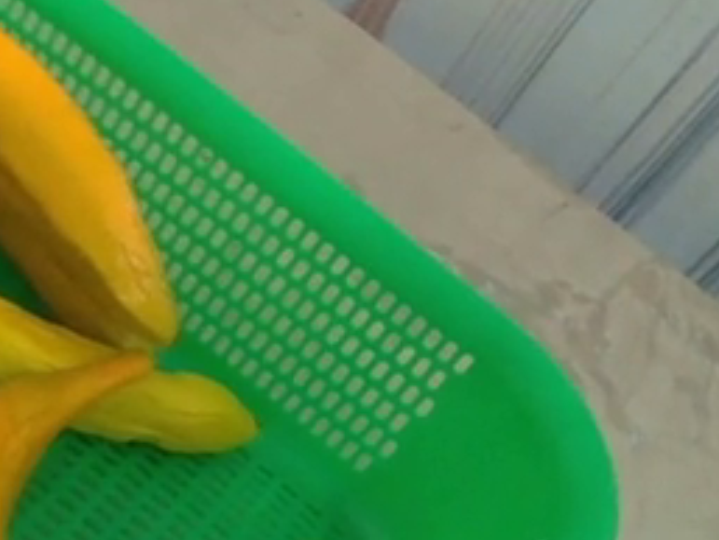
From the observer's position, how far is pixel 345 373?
423mm

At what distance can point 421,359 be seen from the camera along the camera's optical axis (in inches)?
16.21

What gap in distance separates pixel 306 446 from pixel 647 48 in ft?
1.338

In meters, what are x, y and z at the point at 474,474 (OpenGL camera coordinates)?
(0.041, -0.075, -0.406)

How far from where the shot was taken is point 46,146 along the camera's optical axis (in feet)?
1.115

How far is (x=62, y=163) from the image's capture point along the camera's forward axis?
34.1 cm

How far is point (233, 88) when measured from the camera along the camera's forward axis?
60.0 centimetres

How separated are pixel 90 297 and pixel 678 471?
0.335 metres

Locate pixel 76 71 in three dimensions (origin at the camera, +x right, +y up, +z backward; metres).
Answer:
(-0.110, 0.077, -0.413)

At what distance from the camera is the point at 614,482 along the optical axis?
37.8cm

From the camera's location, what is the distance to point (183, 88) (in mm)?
407

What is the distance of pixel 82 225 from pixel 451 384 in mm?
151

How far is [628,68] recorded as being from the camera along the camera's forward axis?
0.727m

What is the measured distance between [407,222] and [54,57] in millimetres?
238

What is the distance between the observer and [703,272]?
77.1cm

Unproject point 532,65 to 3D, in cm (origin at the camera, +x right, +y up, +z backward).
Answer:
(11.7, 13.9, -75.1)

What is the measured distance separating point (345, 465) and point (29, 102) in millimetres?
190
